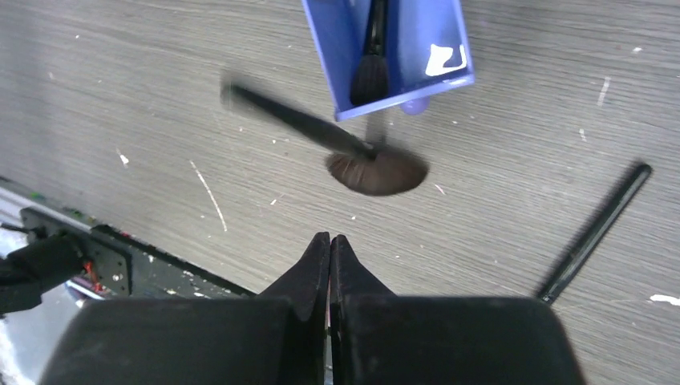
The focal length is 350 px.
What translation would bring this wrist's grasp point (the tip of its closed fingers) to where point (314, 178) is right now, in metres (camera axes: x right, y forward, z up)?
(-0.015, 0.149, 0.034)

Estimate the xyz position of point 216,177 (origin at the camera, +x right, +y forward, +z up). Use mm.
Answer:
(-117, 339, 19)

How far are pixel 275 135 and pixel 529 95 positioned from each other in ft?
0.631

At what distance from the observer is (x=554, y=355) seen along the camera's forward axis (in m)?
0.031

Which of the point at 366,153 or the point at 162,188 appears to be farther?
the point at 162,188

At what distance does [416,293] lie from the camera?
0.300m

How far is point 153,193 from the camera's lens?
38.2 cm

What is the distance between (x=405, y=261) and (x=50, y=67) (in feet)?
1.393

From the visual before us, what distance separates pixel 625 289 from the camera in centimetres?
23.7

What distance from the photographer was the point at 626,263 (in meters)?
0.231

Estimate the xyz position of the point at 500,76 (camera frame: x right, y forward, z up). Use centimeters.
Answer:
(10.6, 22.1, 7.7)

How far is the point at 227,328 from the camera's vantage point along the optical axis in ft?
0.118

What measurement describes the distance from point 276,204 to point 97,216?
10.70 inches

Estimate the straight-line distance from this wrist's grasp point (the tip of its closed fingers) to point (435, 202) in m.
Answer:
0.142

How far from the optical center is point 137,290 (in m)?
0.455

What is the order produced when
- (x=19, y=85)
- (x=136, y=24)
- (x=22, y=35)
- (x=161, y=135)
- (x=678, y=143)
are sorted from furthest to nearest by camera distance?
(x=19, y=85) > (x=22, y=35) > (x=161, y=135) > (x=136, y=24) > (x=678, y=143)

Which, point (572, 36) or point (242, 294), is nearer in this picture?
point (572, 36)

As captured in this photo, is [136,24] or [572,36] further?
[136,24]

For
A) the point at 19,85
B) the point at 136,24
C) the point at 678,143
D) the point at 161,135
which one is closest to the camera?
the point at 678,143

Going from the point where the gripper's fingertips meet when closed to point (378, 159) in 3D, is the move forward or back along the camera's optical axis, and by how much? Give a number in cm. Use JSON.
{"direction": "forward", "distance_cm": 12.1}

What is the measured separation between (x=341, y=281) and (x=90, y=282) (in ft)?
1.721

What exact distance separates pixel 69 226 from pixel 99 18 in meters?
0.277

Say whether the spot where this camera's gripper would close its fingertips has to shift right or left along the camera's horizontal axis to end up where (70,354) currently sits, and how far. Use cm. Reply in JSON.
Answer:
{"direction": "left", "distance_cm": 2.1}

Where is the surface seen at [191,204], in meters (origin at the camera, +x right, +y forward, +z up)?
(-0.153, 0.365, -0.008)

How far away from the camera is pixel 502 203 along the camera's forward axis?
0.248 meters

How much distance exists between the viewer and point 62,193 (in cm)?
44.7

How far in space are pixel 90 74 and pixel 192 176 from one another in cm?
15.1
